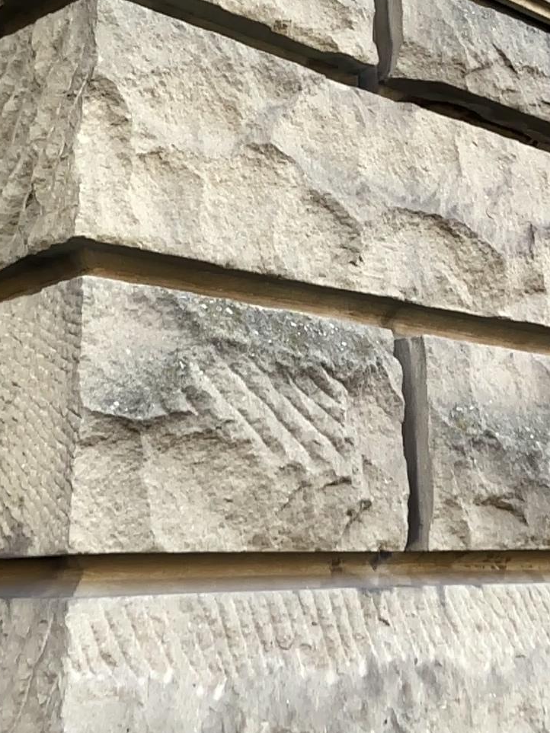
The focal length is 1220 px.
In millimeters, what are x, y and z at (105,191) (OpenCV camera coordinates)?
(-284, -295, 2053)

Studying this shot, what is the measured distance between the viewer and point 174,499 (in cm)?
199

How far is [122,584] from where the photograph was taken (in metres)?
2.07

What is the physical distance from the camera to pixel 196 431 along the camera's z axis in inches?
79.7

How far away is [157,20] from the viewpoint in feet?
7.06

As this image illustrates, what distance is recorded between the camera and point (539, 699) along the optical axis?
99.1 inches

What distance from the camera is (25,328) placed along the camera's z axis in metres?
2.06

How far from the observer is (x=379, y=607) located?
232cm

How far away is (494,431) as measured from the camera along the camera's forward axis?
2.50 meters

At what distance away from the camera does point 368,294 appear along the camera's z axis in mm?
2432

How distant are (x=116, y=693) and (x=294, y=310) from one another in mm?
784

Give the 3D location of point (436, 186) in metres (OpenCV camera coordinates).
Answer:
(0.35, -0.39, 2.59)

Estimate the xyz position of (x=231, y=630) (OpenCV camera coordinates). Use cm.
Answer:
(-7, 45, 210)
